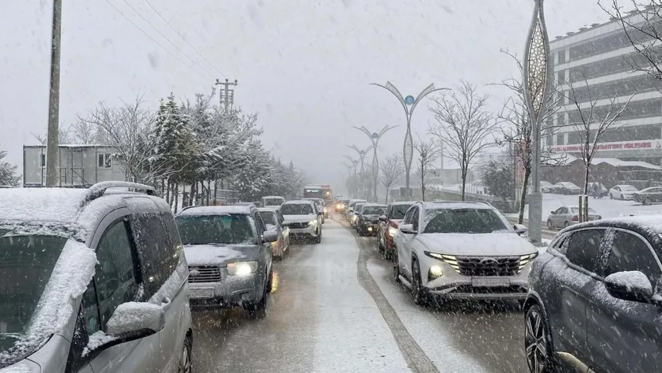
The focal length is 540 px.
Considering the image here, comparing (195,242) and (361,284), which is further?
(361,284)

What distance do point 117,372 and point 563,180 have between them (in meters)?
66.9

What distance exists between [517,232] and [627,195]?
4195 centimetres

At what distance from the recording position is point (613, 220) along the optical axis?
4293 millimetres

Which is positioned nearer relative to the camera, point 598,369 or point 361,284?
point 598,369

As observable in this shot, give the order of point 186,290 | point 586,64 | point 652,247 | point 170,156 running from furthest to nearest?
point 586,64 → point 170,156 → point 186,290 → point 652,247

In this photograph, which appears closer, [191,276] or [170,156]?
[191,276]

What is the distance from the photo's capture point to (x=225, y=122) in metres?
33.7

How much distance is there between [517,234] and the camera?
29.6 feet

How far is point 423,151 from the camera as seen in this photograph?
4353 centimetres

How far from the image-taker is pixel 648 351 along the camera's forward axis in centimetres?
306

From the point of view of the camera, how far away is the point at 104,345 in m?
2.40

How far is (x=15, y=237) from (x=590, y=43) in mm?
75603

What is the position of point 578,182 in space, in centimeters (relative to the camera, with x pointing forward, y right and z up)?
(6050, 2753, 40)

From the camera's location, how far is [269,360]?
563 cm

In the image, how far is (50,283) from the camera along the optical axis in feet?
7.66

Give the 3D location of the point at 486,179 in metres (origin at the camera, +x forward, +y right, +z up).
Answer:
(51.78, 14.81, 0.63)

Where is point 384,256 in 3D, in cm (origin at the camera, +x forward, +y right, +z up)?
(1589, 156, -206)

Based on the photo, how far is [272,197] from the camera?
3806 centimetres

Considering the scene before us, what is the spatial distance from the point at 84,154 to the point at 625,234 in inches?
1521

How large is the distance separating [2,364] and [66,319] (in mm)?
268

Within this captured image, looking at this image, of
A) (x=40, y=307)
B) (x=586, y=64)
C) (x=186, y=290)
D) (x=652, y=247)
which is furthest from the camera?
(x=586, y=64)

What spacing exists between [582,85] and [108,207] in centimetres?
7340
